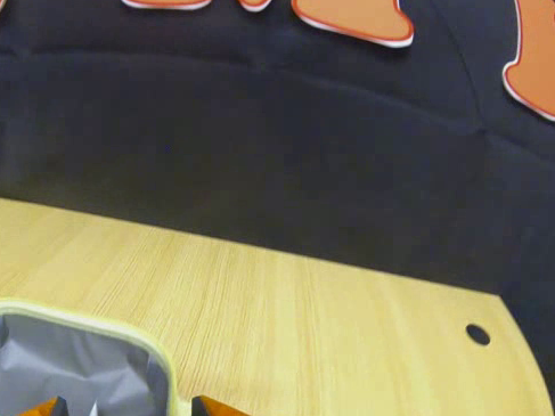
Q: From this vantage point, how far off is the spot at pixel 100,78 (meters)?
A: 0.458 meters
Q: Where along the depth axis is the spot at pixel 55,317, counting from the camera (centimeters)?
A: 23.0 centimeters
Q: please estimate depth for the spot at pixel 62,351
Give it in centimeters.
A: 23.5 centimeters
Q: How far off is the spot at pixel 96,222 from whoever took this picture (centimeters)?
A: 55.2 centimeters
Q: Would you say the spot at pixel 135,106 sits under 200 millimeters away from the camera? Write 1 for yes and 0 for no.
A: 0
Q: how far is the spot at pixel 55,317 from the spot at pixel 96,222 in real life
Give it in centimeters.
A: 35.2 centimeters
